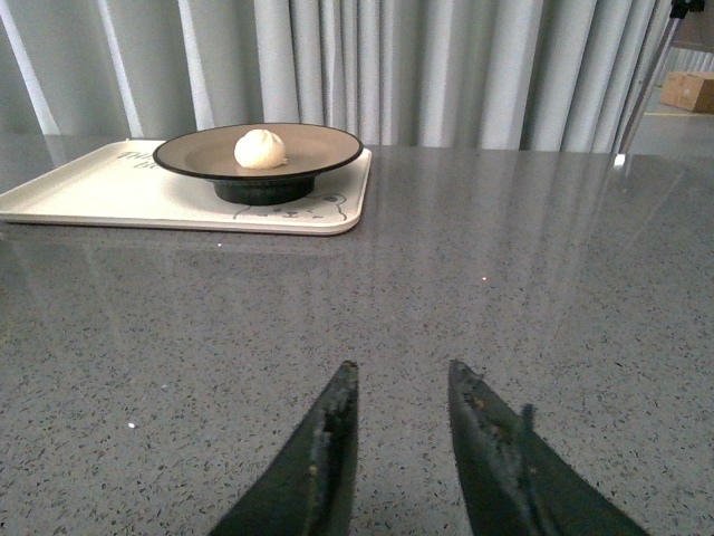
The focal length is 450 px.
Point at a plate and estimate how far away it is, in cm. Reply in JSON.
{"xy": [318, 150], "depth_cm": 53.7}
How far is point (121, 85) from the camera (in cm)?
68.8
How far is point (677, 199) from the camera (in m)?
0.504
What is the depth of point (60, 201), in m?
0.474
